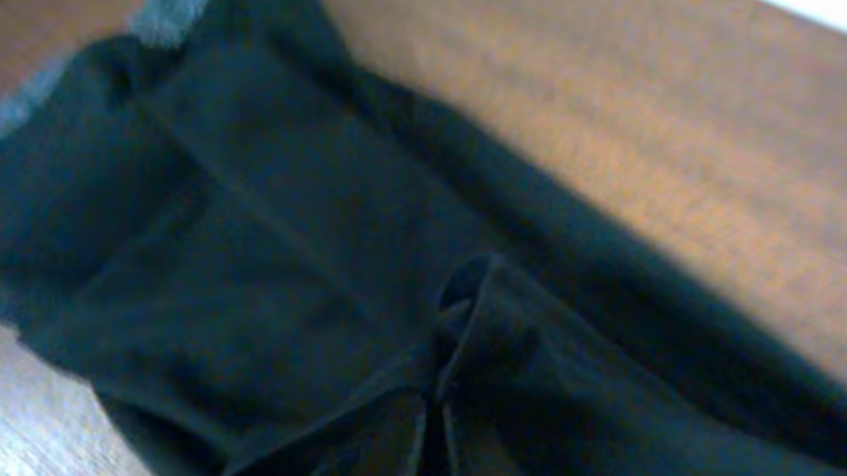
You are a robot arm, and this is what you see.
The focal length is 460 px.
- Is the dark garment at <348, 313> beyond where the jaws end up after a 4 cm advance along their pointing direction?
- yes
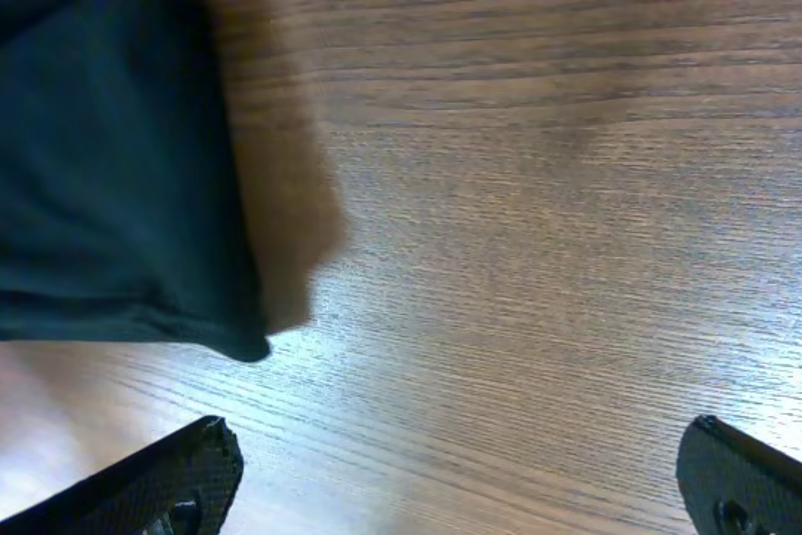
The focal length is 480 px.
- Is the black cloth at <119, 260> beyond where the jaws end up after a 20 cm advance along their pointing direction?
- no
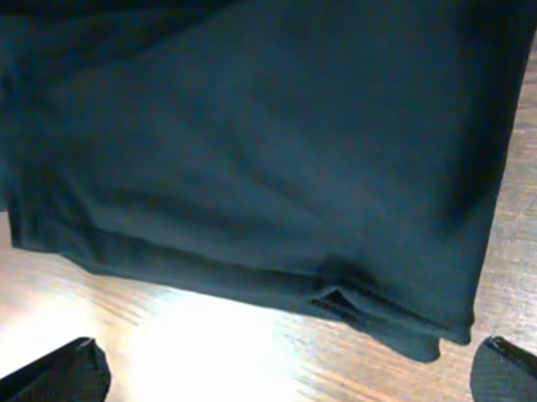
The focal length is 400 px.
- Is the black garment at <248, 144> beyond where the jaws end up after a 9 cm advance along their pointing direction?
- yes
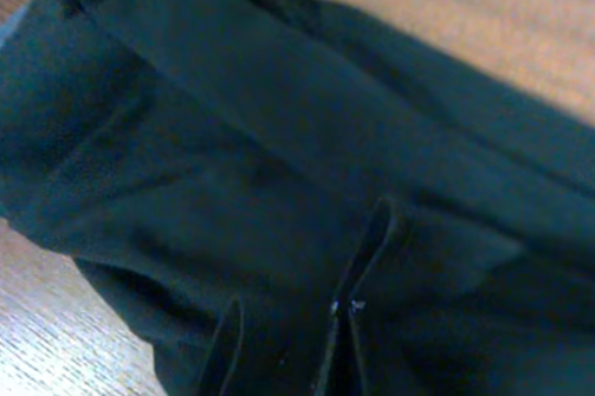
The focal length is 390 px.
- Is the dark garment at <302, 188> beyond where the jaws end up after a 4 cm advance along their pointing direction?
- yes
